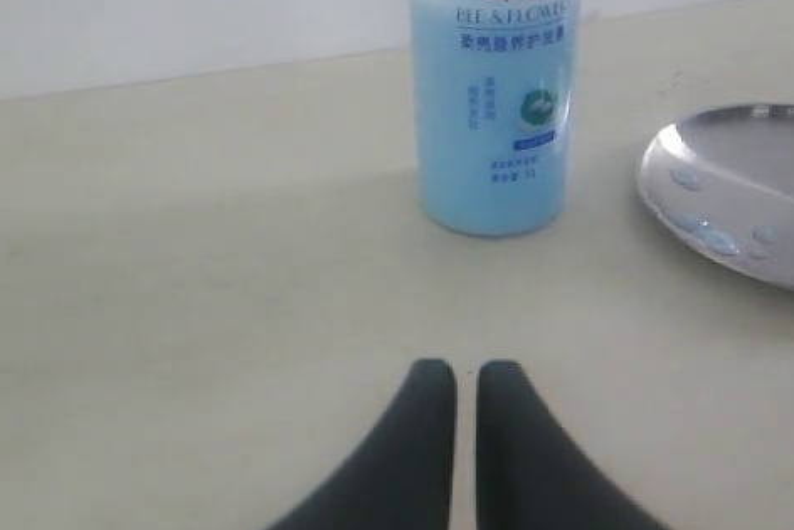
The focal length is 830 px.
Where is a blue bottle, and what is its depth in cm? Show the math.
Position in the image: (495, 83)
Edges: (412, 47), (575, 50)
Apparent span = sqrt((575 - 412)^2 + (50 - 47)^2) = 163 px
Actual span ≈ 8.1 cm
Depth = focal length * actual span / apparent span = 830 * 8.1 / 163 = 41.2 cm
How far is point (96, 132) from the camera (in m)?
0.57
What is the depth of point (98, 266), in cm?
44.2
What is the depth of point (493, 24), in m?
0.39
